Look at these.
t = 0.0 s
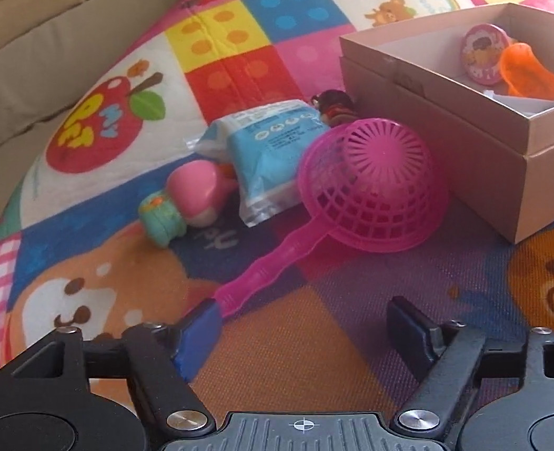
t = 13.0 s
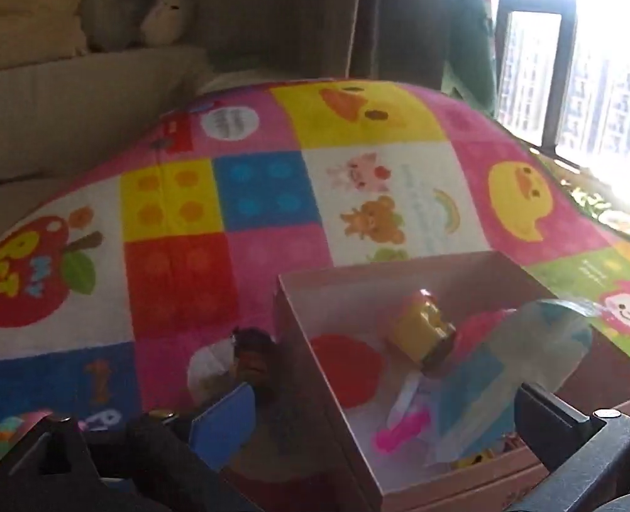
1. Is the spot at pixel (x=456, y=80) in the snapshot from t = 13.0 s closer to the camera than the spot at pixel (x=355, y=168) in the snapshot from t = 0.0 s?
no
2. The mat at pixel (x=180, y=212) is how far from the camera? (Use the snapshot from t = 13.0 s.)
17.6 inches
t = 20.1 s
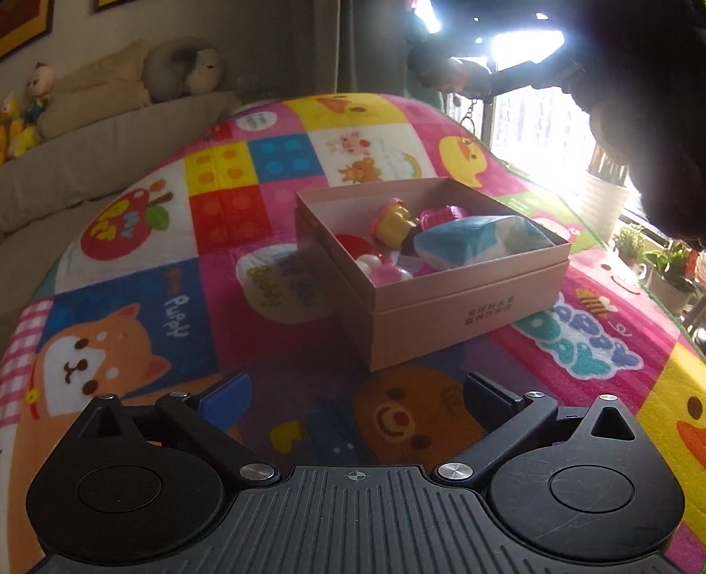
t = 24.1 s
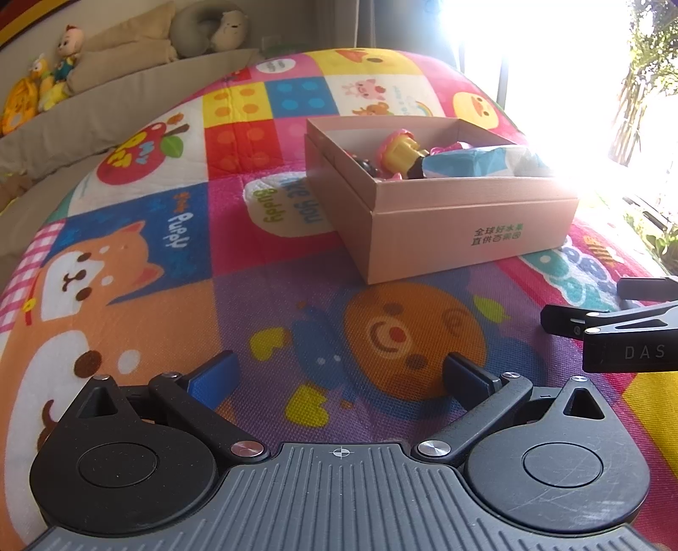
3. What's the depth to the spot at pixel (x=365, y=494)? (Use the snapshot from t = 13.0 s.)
7.5 inches
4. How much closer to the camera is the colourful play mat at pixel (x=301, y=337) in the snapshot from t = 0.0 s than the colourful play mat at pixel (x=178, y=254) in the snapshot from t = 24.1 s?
2.4 inches
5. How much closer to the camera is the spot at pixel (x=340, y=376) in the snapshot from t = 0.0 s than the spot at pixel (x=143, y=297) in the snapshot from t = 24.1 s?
1.7 inches
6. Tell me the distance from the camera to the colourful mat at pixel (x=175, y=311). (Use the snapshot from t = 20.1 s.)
11.2 inches
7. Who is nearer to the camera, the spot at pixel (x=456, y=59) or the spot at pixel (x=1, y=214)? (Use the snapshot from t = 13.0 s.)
the spot at pixel (x=1, y=214)
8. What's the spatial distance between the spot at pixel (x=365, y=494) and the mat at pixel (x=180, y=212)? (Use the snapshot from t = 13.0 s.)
13.1 inches
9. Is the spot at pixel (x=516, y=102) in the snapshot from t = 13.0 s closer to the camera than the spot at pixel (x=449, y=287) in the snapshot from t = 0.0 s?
no
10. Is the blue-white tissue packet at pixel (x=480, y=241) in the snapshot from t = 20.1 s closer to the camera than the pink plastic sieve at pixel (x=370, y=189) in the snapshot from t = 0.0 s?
no
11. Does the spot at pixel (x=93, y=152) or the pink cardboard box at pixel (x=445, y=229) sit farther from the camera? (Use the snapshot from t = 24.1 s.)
the spot at pixel (x=93, y=152)
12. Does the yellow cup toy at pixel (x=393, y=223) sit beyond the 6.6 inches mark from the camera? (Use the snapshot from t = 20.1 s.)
yes
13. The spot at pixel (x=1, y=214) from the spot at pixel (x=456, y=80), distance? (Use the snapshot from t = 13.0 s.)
53.9 inches
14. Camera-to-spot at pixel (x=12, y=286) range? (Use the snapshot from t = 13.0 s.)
14.3 inches
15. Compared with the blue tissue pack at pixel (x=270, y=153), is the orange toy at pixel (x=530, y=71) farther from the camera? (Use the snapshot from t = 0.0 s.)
yes
